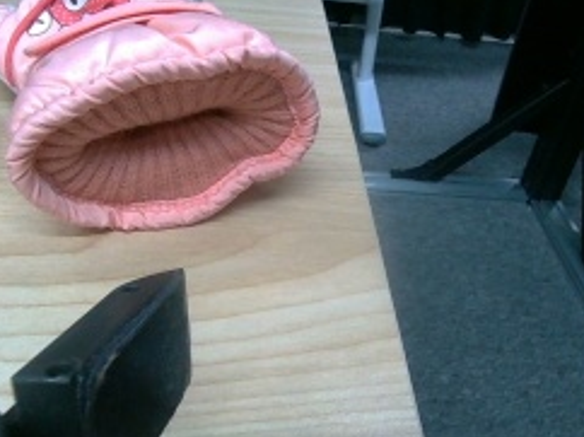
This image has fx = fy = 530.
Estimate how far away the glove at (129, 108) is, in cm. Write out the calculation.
True size ≈ 9.1 cm
Edge pixels: (13, 108), (317, 108)
Size in the image = 317 - 13 = 304 px
Distance from the camera = focal length * true size / size in the image = 530 * 9.1 / 304 = 15.9 cm
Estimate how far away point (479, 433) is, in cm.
83.9
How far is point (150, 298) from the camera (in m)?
0.08
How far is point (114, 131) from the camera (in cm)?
15.8
